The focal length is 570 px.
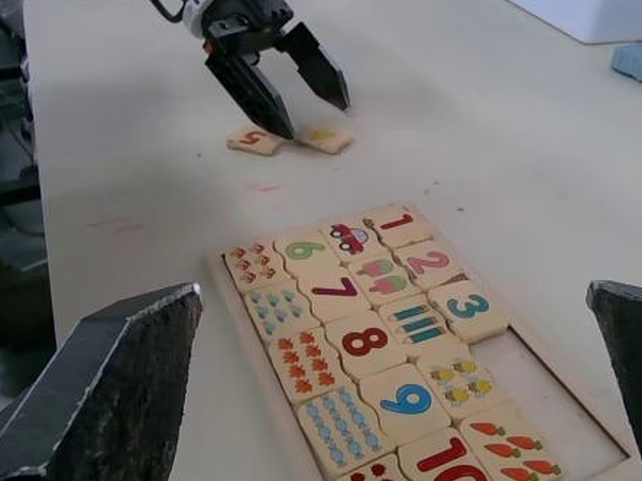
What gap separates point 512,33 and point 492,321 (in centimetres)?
45.6

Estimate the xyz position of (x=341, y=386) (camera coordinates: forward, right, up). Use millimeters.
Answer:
(237, 9, -62)

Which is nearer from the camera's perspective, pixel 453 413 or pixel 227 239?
pixel 453 413

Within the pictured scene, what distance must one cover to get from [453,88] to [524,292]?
26.1cm

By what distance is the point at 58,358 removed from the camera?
0.068 meters

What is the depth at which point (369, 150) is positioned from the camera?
16.06 inches

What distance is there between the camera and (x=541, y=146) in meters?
0.412

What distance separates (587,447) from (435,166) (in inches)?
8.70

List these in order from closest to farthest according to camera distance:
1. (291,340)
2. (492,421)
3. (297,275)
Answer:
(492,421) < (291,340) < (297,275)

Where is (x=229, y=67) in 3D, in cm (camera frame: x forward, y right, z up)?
(40.0, -6.4, 12.0)

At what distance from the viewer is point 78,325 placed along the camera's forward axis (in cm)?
7.5

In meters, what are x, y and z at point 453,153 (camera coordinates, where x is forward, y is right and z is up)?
(0.404, 0.095, 0.062)

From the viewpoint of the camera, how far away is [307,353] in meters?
0.253

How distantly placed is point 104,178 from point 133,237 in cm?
7.3

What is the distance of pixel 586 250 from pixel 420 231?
95 millimetres

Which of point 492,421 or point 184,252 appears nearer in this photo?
point 492,421

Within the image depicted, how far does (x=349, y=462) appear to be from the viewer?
20.8cm

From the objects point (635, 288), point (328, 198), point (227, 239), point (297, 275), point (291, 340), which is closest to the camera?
point (635, 288)

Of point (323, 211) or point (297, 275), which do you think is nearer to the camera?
point (297, 275)

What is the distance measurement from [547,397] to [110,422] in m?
0.211

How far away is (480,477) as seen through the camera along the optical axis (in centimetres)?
20.2

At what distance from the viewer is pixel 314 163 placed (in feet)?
1.292

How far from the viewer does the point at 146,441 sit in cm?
7.7
